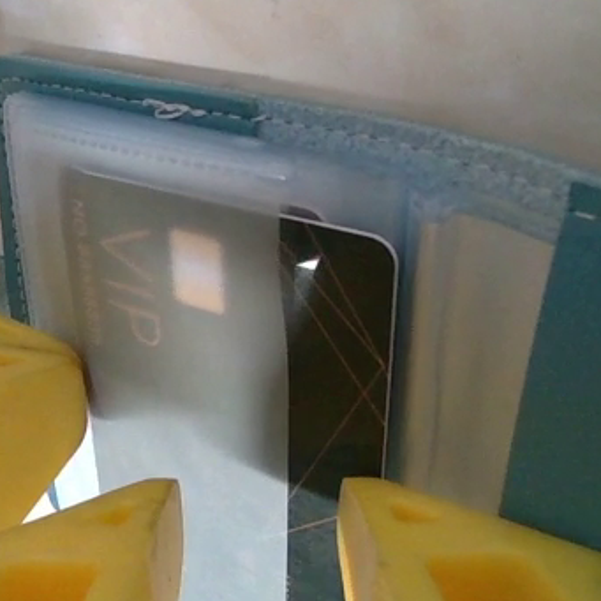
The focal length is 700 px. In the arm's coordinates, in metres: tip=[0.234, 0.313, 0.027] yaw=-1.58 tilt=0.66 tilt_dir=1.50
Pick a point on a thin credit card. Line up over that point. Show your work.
Thin credit card: at (233, 328)
Spot straight below the gripper: (301, 474)
Gap right in the picture ≈ -0.013 m
Gap up in the picture ≈ 0.020 m
Picture right, in the arm's axes = (cos(yaw), sin(yaw)) = (cos(-1.58), sin(-1.58)) = (-0.009, -1.000)
Picture up, in the arm's axes = (-sin(yaw), cos(yaw)) = (1.000, -0.009)
Move = gap right * picture right + gap up * picture up = -0.013 * (-0.009, -1.000) + 0.020 * (1.000, -0.009) = (0.020, 0.013) m
Goal = tip + move = (0.234, 0.313) + (0.020, 0.013) = (0.254, 0.326) m
Distance to move = sqrt(0.020^2 + 0.013^2) = 0.024 m
Already lined up (within 0.02 m)? 0.024 >= 0.02, so no
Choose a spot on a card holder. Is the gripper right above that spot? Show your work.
Card holder: at (476, 215)
Spot straight below the gripper: (301, 474)
Gap right in the picture ≈ 0.019 m
Gap up in the picture ≈ 0.043 m
Picture right, in the arm's axes = (cos(yaw), sin(yaw)) = (cos(-1.58), sin(-1.58)) = (-0.009, -1.000)
Picture up, in the arm's axes = (-sin(yaw), cos(yaw)) = (1.000, -0.009)
Move = gap right * picture right + gap up * picture up = 0.019 * (-0.009, -1.000) + 0.043 * (1.000, -0.009) = (0.043, -0.019) m
Goal = tip + move = (0.234, 0.313) + (0.043, -0.019) = (0.277, 0.294) m
Distance to move = sqrt(0.043^2 + (-0.019)^2) = 0.047 m
Lined up (within 0.02 m)? 0.047 >= 0.02, so no
